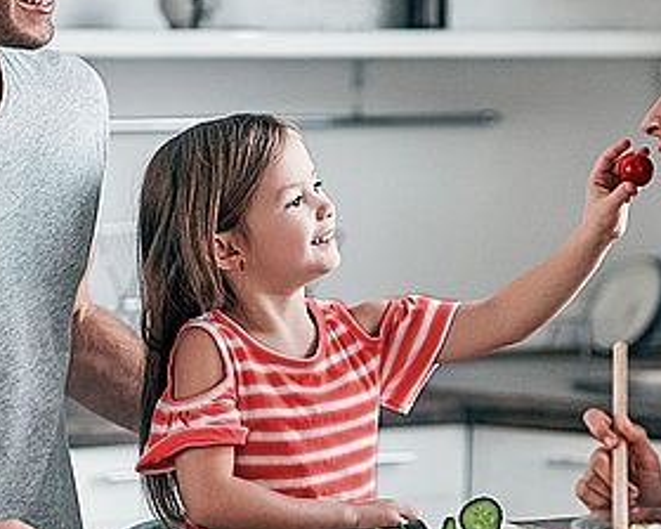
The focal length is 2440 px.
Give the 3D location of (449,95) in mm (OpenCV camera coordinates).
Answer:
(261, -369, 5330)

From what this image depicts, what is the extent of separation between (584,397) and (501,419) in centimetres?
16

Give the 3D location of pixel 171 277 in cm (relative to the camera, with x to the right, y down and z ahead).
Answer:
(-19, 2, 298)

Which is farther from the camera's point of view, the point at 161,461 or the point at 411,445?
the point at 411,445

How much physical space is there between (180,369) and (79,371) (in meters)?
0.23

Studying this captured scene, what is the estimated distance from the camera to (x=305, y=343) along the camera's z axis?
118 inches

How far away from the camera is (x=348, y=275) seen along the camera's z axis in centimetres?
524

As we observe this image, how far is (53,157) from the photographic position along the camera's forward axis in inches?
113

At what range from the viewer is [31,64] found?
297cm

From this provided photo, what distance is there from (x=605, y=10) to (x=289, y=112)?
0.81 m

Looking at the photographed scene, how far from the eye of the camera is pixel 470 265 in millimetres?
5370

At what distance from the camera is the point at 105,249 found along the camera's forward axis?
496 cm

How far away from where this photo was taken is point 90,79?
3.01 metres

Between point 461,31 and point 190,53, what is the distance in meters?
0.76

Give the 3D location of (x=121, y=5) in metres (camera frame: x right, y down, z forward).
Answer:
(-0.42, -0.52, 4.93)

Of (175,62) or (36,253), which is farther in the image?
(175,62)

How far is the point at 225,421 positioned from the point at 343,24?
96.4 inches

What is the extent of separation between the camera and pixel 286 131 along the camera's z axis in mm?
3015

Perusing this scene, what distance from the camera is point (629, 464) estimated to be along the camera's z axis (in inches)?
107

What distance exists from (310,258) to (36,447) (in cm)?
41

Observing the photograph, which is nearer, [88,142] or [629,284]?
[88,142]
